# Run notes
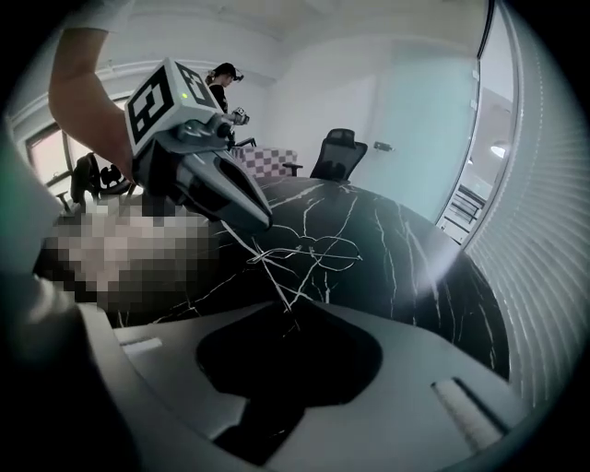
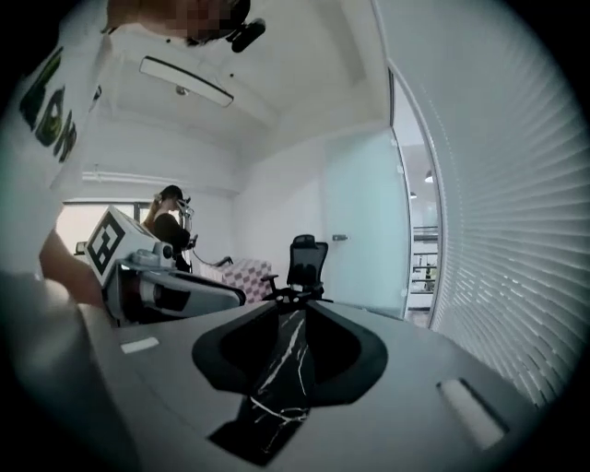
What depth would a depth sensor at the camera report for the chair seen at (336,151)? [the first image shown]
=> Looks like 133.6 cm.
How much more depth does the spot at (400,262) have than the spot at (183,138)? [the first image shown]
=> Estimated 11.2 cm.
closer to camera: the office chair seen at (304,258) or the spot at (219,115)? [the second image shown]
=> That would be the office chair seen at (304,258).
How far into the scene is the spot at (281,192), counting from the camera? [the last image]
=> Roughly 222.4 cm.
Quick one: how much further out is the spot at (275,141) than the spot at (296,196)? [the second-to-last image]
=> The gap is 187.2 cm.
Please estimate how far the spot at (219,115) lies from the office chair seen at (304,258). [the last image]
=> My estimate is 297.1 cm.
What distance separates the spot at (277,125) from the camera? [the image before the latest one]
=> Depth: 210.7 cm.
